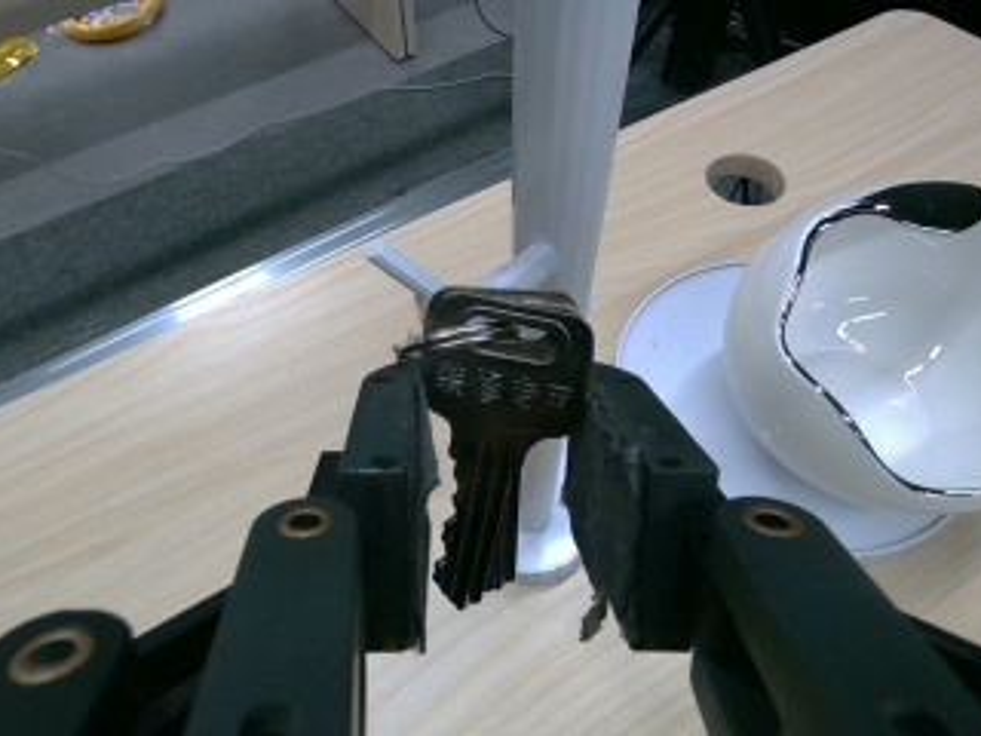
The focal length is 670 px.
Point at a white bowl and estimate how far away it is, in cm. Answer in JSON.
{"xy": [912, 360], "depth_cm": 30.9}
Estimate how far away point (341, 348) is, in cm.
36.8
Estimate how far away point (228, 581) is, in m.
0.300
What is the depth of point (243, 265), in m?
1.237
